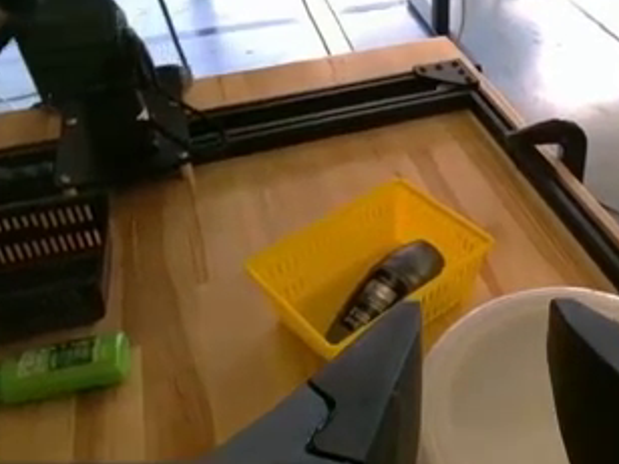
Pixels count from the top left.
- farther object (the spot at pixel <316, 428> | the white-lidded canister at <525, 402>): the white-lidded canister at <525, 402>
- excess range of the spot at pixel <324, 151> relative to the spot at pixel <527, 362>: 487 mm
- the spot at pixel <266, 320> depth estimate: 520 mm
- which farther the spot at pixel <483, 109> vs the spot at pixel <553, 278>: the spot at pixel <483, 109>
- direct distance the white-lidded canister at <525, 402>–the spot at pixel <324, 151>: 519 mm
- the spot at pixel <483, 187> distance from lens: 609 mm
